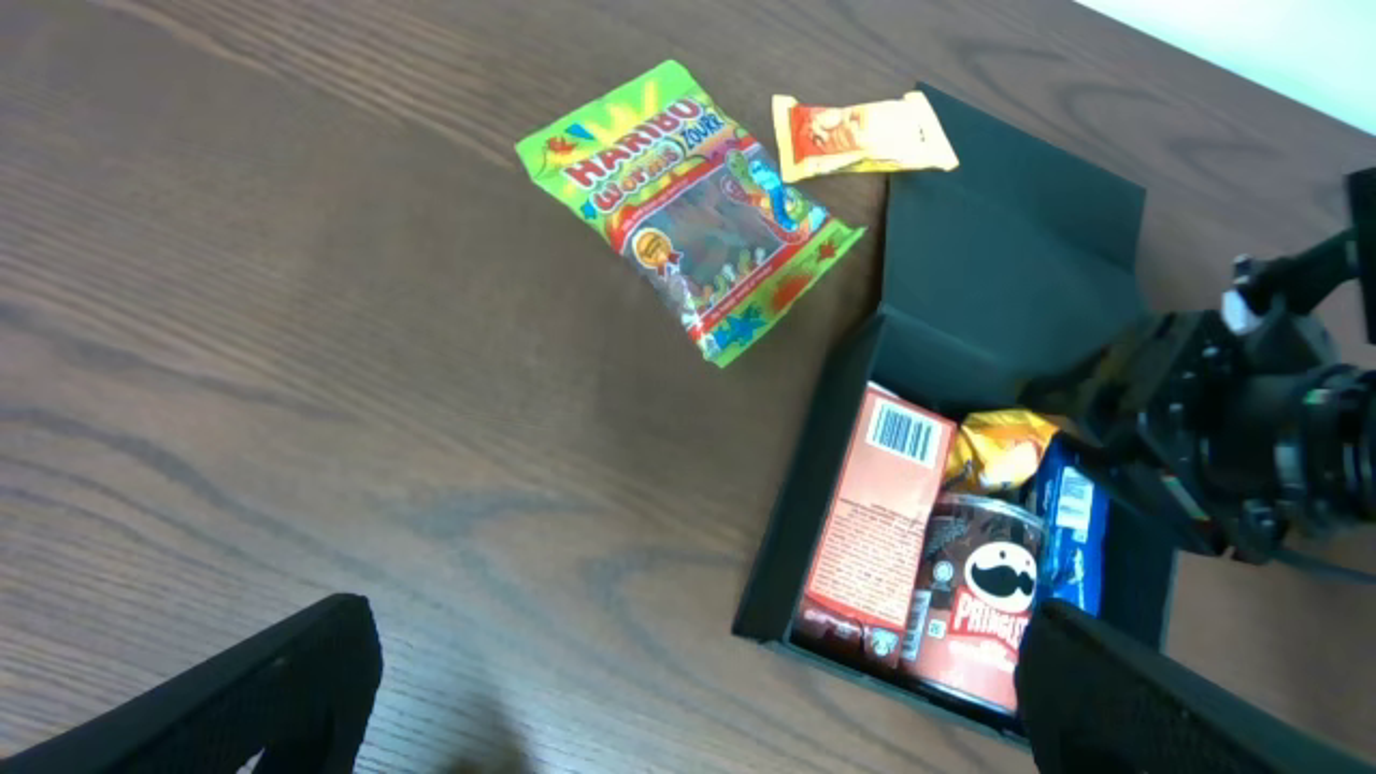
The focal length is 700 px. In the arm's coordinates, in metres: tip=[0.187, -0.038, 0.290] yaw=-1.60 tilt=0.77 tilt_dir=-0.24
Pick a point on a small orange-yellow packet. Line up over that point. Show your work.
Small orange-yellow packet: pixel (882, 136)
Spot straight below the gripper: (575, 605)
Error right in the image: about 0.184 m
Error up in the image: about 0.307 m
Image right, in the arm's axes = (cos(yaw), sin(yaw)) = (cos(-1.60), sin(-1.60)) = (-0.029, -1.000)
Image up, in the arm's axes = (-sin(yaw), cos(yaw)) = (1.000, -0.029)
Move = error right * image right + error up * image up = 0.184 * (-0.029, -1.000) + 0.307 * (1.000, -0.029) = (0.302, -0.193) m
Target = tip + move = (0.187, -0.038) + (0.302, -0.193) = (0.489, -0.231) m
Length of the move = sqrt(0.302^2 + (-0.193)^2) = 0.358 m
Lined up to begin with (within 0.02 m)? 0.358 >= 0.02, so no
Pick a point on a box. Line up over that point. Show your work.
Box: pixel (1011, 248)
Spot straight below the gripper: (575, 605)
Error right in the image: about 0.269 m
Error up in the image: about 0.230 m
Image right, in the arm's axes = (cos(yaw), sin(yaw)) = (cos(-1.60), sin(-1.60)) = (-0.029, -1.000)
Image up, in the arm's axes = (-sin(yaw), cos(yaw)) = (1.000, -0.029)
Move = error right * image right + error up * image up = 0.269 * (-0.029, -1.000) + 0.230 * (1.000, -0.029) = (0.222, -0.276) m
Target = tip + move = (0.187, -0.038) + (0.222, -0.276) = (0.409, -0.314) m
Length of the move = sqrt(0.222^2 + (-0.276)^2) = 0.354 m
Lined up to begin with (within 0.02 m)? 0.354 >= 0.02, so no
